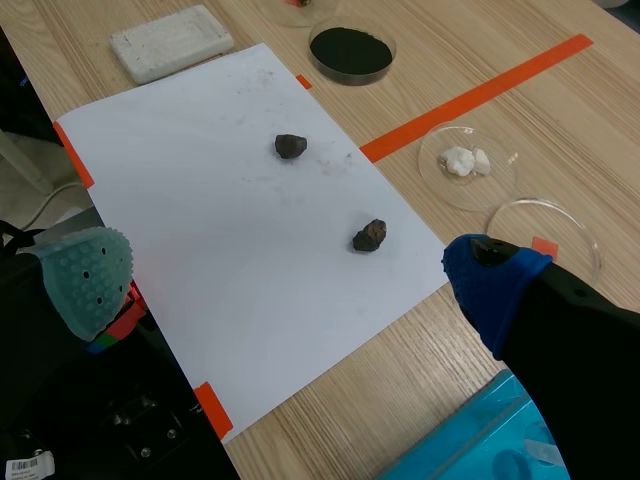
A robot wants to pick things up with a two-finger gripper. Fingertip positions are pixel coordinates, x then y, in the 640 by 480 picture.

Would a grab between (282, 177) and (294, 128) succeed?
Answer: Yes

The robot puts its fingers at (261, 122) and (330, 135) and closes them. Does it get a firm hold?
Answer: No

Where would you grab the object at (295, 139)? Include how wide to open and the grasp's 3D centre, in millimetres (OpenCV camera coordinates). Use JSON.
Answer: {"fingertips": [[287, 132], [292, 170]], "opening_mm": 41, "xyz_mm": [-31, -74, 334]}

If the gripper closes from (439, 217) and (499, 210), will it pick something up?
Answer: No

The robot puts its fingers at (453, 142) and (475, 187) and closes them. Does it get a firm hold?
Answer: Yes

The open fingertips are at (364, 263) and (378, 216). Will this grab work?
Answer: Yes

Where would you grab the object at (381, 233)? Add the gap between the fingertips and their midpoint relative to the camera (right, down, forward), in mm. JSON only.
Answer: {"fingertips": [[355, 222], [386, 259]], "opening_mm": 39, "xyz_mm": [34, 2, 303]}

